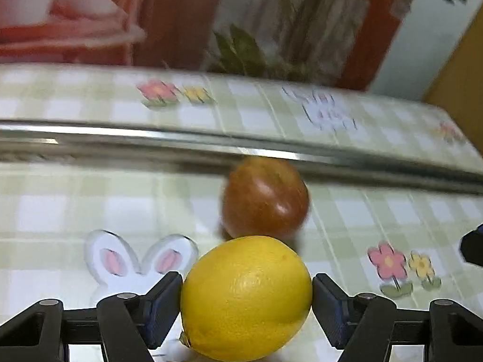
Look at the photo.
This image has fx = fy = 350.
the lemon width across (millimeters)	52
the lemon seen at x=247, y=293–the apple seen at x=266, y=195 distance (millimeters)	103
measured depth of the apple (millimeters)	219
